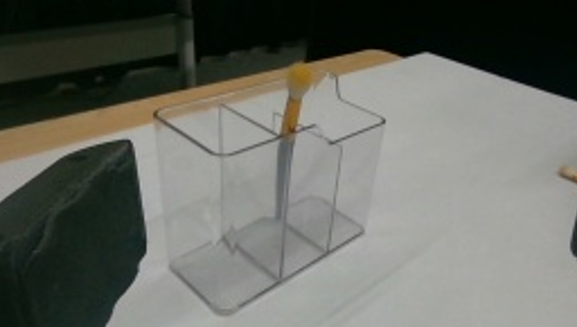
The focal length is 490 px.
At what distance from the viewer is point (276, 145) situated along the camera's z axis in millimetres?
239

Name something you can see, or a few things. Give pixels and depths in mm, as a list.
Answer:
- box (269, 195): 251 mm
- brush (289, 140): 245 mm

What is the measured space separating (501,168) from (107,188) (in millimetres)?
427

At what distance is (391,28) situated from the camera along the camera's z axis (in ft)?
4.75

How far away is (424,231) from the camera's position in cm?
35.0

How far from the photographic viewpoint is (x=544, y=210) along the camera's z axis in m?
0.38

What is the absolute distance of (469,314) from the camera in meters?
0.28

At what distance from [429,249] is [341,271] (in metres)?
0.07

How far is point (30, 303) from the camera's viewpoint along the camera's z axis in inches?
2.56

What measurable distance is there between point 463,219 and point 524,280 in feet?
0.23

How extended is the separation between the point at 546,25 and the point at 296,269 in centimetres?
99.5

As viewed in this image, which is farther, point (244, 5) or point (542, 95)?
point (244, 5)

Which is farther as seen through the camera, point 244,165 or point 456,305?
point 456,305

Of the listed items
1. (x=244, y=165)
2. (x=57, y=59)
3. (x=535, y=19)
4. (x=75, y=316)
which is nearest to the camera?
(x=75, y=316)

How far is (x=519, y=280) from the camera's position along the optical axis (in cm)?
30.7

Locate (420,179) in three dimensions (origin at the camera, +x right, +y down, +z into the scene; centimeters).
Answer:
(11.4, 1.4, 41.5)

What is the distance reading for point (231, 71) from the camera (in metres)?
2.55

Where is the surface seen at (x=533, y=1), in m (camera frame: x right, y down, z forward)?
(0.542, -0.359, 1.057)
